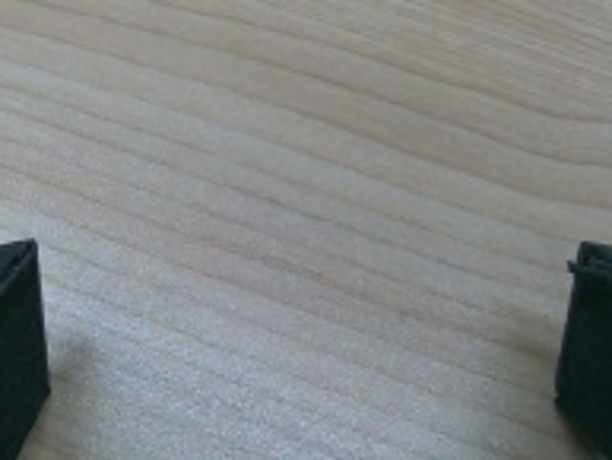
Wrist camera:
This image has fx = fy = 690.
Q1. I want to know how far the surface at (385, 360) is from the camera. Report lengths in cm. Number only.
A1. 10.6

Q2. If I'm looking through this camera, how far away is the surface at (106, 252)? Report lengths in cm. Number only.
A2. 11.1

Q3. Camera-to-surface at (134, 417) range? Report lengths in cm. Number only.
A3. 9.8

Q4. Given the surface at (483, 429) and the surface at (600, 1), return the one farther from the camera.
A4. surface at (600, 1)

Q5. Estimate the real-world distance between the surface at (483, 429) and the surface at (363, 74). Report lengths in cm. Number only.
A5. 6.8

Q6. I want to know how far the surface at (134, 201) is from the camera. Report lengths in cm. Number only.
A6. 11.6

